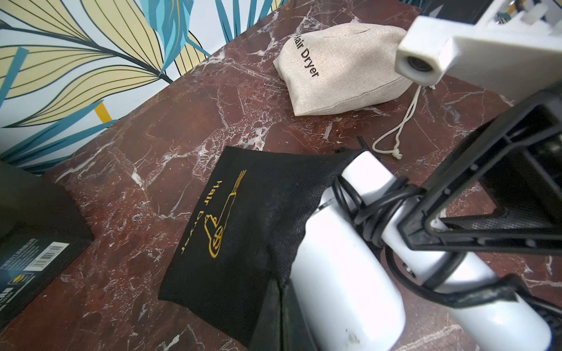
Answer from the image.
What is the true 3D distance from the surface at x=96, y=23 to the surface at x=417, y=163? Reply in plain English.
The vector from the surface at x=96, y=23 to the surface at x=417, y=163 has a length of 560 millimeters.

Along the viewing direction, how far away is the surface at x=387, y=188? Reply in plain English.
Looking through the camera, the surface at x=387, y=188 is about 118 millimeters away.

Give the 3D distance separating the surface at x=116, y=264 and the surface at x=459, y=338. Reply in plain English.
The segment joining the surface at x=116, y=264 and the surface at x=459, y=338 has a length of 424 millimeters.

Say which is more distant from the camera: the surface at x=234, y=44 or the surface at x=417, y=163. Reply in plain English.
Comparing the surface at x=234, y=44 with the surface at x=417, y=163, the object at greater depth is the surface at x=234, y=44.

